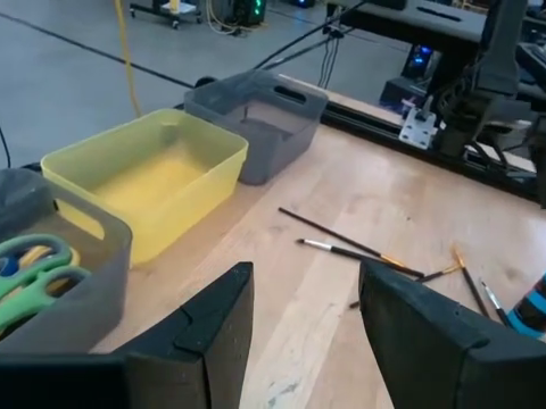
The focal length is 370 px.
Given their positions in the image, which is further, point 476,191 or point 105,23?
point 105,23

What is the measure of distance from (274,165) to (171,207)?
181mm

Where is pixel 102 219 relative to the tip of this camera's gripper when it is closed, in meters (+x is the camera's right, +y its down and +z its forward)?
(-0.137, -0.009, 0.165)

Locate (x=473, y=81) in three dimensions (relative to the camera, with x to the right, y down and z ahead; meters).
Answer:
(0.285, -0.175, 0.522)

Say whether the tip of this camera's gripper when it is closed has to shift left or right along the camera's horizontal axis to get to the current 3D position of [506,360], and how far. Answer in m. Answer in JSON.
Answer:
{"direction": "right", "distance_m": 0.022}

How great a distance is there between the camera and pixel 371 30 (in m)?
1.028

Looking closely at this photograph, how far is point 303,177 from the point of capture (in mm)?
507

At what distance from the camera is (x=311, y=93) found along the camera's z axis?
567mm

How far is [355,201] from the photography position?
0.484 meters

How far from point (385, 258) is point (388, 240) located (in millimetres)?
37

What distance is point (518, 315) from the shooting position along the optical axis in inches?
13.80

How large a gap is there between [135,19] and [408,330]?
4.662 m

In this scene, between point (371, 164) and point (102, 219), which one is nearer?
point (102, 219)

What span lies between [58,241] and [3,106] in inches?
94.20

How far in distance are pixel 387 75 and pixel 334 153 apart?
3583mm

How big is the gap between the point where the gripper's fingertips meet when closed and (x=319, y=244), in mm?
295

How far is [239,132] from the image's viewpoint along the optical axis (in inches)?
16.97

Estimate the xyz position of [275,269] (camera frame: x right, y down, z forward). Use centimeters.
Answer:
(0.3, 6.4, 36.3)

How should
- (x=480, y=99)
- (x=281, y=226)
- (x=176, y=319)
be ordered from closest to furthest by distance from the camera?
(x=176, y=319) < (x=281, y=226) < (x=480, y=99)

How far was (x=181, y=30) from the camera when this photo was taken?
399.1cm

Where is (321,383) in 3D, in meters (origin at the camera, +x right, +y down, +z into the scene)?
(0.037, 0.136, 0.276)

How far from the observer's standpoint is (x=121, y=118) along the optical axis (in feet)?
7.402

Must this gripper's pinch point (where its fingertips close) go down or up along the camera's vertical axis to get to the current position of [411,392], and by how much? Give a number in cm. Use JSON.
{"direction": "down", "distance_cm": 1.9}

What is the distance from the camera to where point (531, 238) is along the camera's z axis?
0.494 m

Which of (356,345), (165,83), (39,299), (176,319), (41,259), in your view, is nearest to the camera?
(176,319)

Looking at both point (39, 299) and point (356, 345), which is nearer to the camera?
point (39, 299)

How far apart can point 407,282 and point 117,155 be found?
39.0cm
